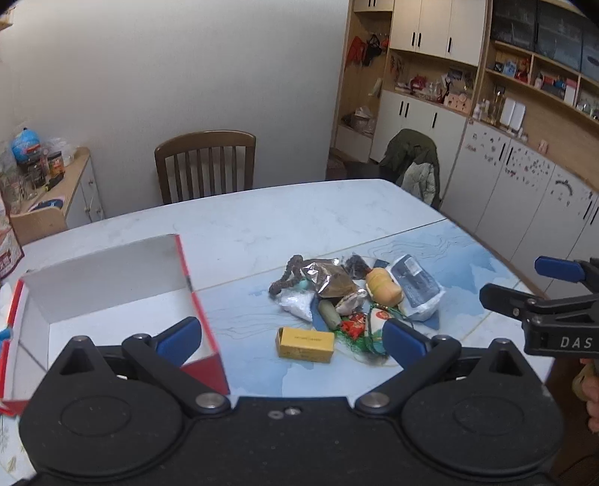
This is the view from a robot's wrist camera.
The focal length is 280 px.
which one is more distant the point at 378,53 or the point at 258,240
The point at 378,53 is more distant.
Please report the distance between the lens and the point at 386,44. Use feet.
About 7.6 ft.
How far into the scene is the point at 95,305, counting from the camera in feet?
I'd estimate 1.1 ft.
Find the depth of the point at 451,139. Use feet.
The point at 451,139 sits about 7.0 ft away.
